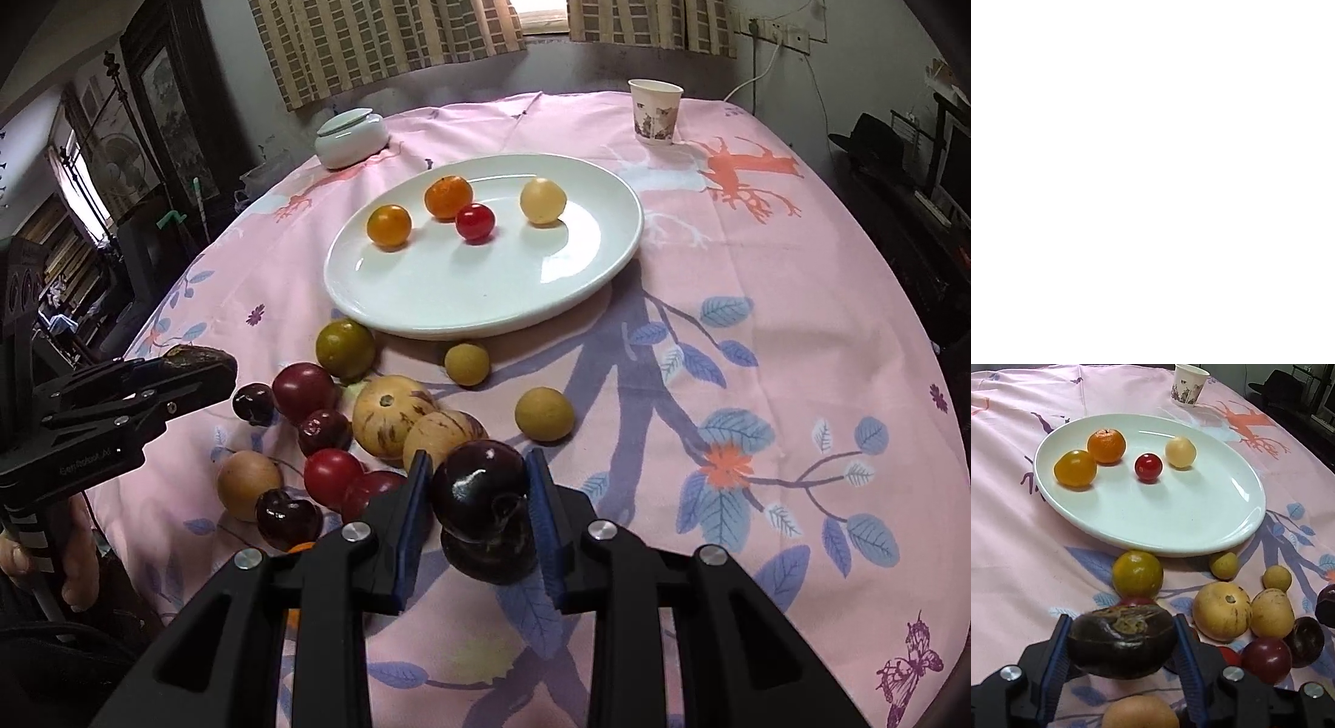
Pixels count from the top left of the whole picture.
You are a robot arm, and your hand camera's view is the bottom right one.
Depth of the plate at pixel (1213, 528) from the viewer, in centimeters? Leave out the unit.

28

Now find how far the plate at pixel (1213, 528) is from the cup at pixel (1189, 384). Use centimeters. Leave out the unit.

36

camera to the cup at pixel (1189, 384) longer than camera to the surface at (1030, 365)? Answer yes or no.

no

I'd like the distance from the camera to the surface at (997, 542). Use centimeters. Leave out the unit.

22

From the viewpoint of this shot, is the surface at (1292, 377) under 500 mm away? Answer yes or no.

no

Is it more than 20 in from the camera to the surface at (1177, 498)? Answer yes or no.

no

